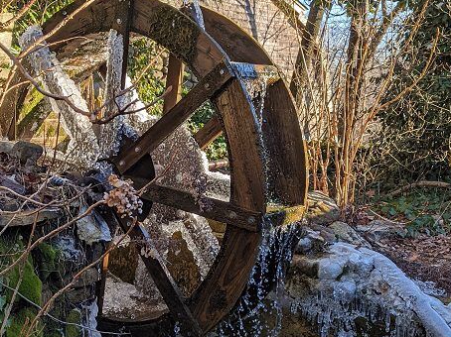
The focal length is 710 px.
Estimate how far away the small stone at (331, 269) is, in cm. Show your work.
Opposite edges: (318, 267), (345, 267)
Physical size ≈ 19.9 cm
Apparent size = 345 - 318 = 27 px
Distance from the camera = focal length · physical size / apparent size = 710 · 19.9 / 27 = 523.3 cm
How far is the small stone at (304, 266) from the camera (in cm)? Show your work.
Opposite edges: (291, 266), (318, 266)
Physical size ≈ 20.2 cm
Apparent size = 318 - 291 = 27 px
Distance from the camera = focal length · physical size / apparent size = 710 · 20.2 / 27 = 531.2 cm
